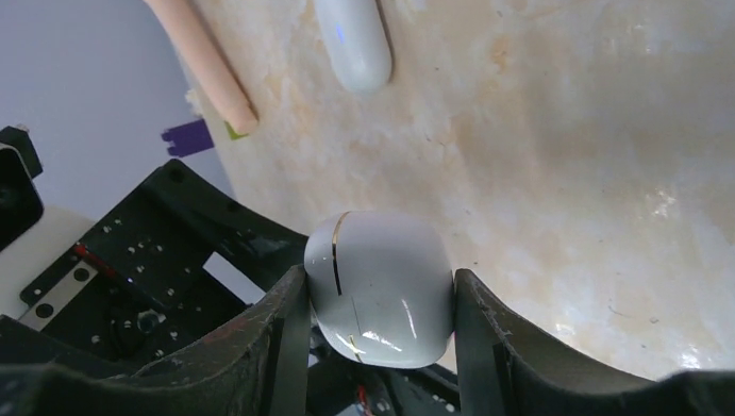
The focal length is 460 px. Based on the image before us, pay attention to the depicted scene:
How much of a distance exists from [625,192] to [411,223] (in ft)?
0.29

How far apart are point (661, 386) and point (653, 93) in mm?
133

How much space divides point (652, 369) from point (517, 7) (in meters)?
0.16

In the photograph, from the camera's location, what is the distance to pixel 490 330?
0.300 feet

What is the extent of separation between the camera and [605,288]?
0.613 ft

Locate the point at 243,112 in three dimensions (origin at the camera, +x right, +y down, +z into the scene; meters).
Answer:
(-0.123, -0.095, 0.468)

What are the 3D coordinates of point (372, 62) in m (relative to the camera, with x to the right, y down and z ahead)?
(0.003, -0.075, 0.239)

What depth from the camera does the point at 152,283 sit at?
0.21 metres

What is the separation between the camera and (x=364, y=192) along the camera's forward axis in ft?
1.13

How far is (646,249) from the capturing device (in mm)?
164

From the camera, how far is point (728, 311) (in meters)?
0.15

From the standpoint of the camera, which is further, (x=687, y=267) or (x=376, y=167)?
(x=376, y=167)

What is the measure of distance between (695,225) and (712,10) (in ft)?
0.22

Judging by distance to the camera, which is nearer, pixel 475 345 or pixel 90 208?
pixel 475 345

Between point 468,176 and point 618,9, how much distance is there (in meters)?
0.11

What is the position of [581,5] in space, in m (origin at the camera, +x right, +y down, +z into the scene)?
(0.072, -0.068, 0.150)

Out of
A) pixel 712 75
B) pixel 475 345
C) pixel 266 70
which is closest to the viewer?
pixel 475 345

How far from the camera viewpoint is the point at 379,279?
12.6 centimetres

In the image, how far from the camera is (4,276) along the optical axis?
193 millimetres

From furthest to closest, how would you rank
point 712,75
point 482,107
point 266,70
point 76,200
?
point 76,200, point 266,70, point 482,107, point 712,75

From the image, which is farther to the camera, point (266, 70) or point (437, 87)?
point (266, 70)

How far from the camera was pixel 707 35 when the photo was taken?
0.399 feet

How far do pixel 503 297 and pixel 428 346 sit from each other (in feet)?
0.45
